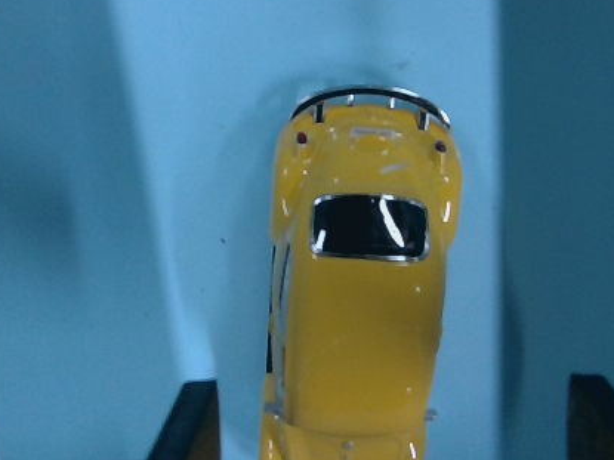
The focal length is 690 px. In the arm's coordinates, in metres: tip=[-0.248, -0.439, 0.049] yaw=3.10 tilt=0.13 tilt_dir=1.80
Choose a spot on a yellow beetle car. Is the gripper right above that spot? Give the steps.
Yellow beetle car: at (367, 178)
Spot straight below the gripper: (385, 382)
Error right in the picture ≈ -0.003 m
Error up in the picture ≈ 0.051 m
Picture right, in the arm's axes = (cos(yaw), sin(yaw)) = (cos(3.10), sin(3.10)) = (-0.999, 0.042)
Picture up, in the arm's axes = (-sin(yaw), cos(yaw)) = (-0.042, -0.999)
Move = error right · picture right + error up · picture up = -0.003 · (-0.999, 0.042) + 0.051 · (-0.042, -0.999) = (0.001, -0.051) m
Goal = tip + move = (-0.248, -0.439) + (0.001, -0.051) = (-0.247, -0.490) m
Length of the move = √(0.001² + (-0.051)²) = 0.051 m
Lined up (within 0.02 m)? 0.051 ≥ 0.02, so no
